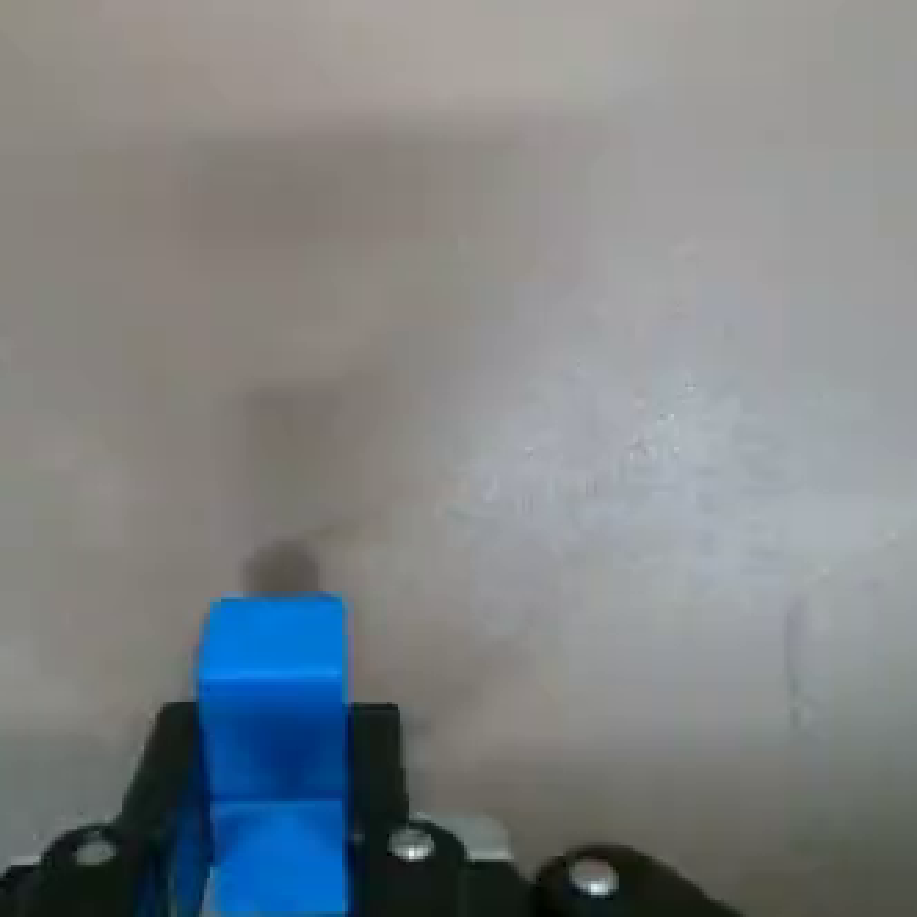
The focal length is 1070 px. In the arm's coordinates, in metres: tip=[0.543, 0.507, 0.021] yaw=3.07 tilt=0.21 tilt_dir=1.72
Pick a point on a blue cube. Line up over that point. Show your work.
Blue cube: at (274, 675)
Spot straight below the gripper: (287, 749)
Offset right in the image ~ -0.001 m
Offset up in the image ~ 0.024 m
Image right, in the arm's axes = (cos(yaw), sin(yaw)) = (cos(3.07), sin(3.07)) = (-0.997, 0.072)
Image up, in the arm's axes = (-sin(yaw), cos(yaw)) = (-0.072, -0.997)
Move = offset right * image right + offset up * image up = -0.001 * (-0.997, 0.072) + 0.024 * (-0.072, -0.997) = (-0.001, -0.024) m
Target = tip + move = (0.543, 0.507) + (-0.001, -0.024) = (0.542, 0.483) m
Distance to move = sqrt((-0.001)**2 + (-0.024)**2) = 0.024 m
Lined up before moving (within 0.02 m)? 0.024 >= 0.02, so no
